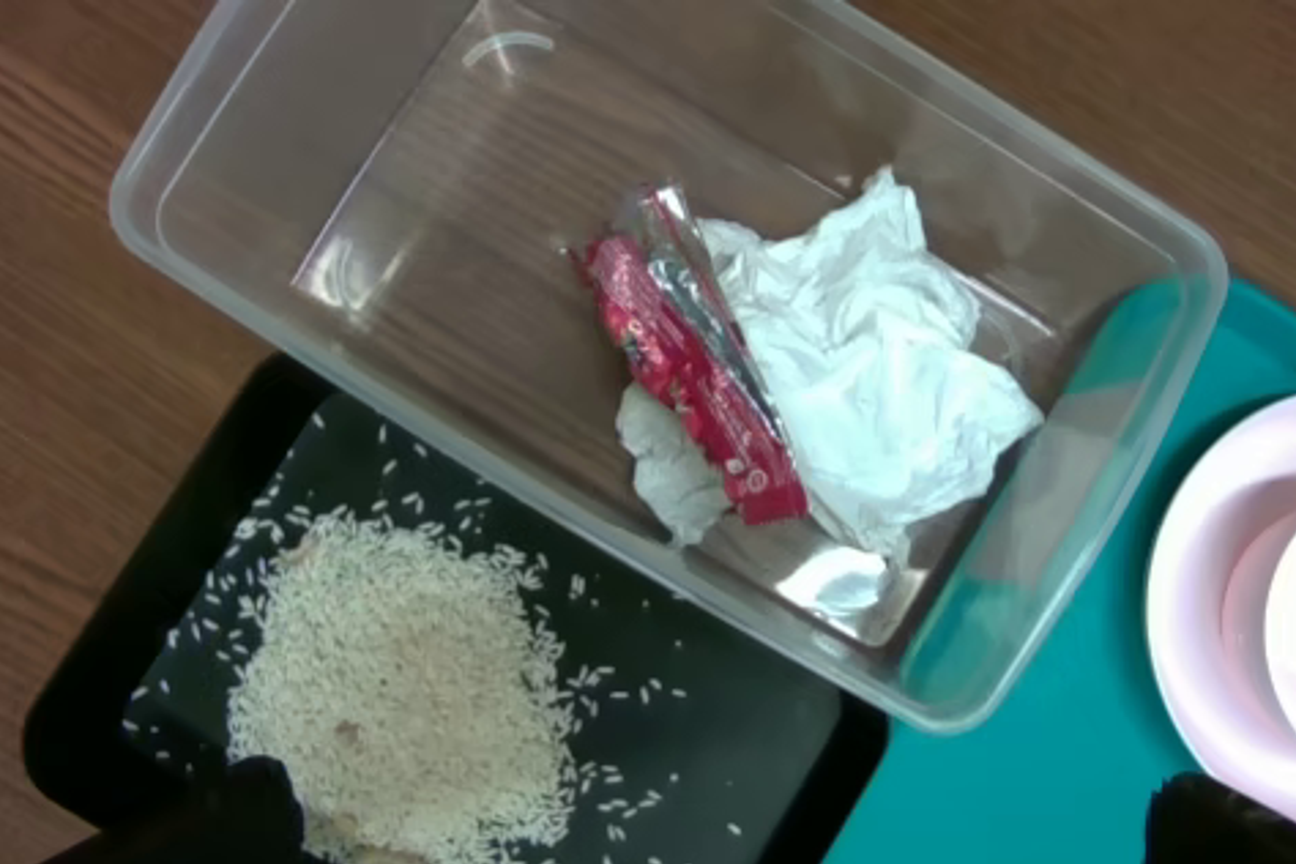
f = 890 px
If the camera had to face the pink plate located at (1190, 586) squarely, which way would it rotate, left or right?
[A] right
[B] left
[A]
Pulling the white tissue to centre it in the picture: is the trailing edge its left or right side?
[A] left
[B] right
[B]
